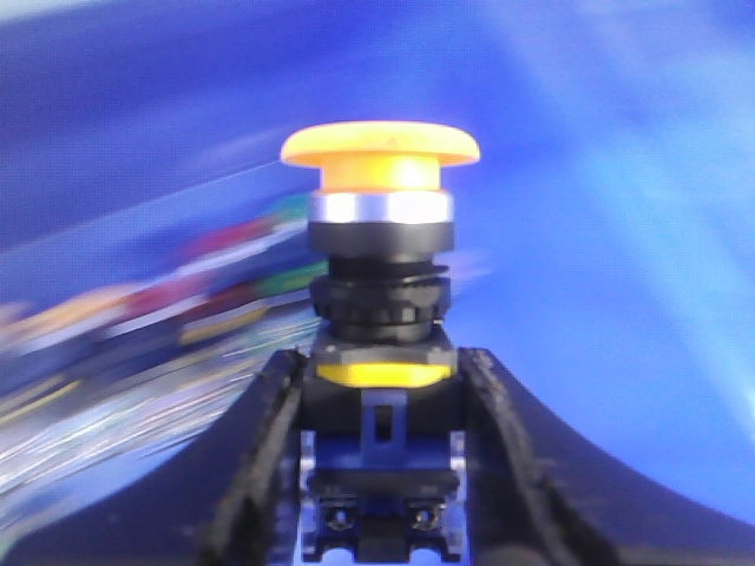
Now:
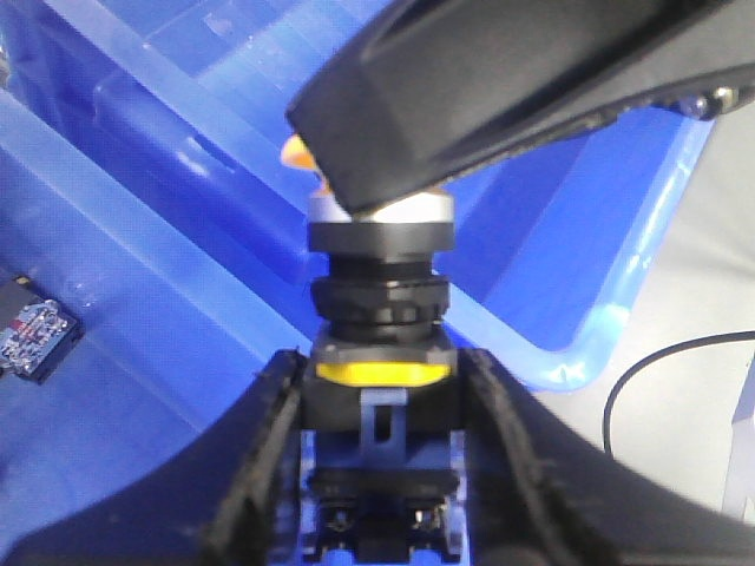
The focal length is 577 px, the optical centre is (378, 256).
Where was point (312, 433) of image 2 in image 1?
moved
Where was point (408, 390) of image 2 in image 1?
moved
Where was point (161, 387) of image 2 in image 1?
hidden
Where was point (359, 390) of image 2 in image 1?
moved
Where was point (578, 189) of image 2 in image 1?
out of view
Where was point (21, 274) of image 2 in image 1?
hidden
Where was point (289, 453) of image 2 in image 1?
on the gripper
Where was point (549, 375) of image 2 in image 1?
out of view
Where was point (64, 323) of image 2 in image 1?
hidden
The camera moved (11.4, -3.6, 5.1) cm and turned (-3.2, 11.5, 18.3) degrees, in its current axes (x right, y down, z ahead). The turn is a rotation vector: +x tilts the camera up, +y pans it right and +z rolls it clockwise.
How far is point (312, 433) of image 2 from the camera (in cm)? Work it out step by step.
Match in image 1: it moved, so can't triangulate
Estimated depth ~ 10.1 cm
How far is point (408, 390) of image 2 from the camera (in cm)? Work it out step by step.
Match in image 1: it moved, so can't triangulate
Estimated depth ~ 9.8 cm
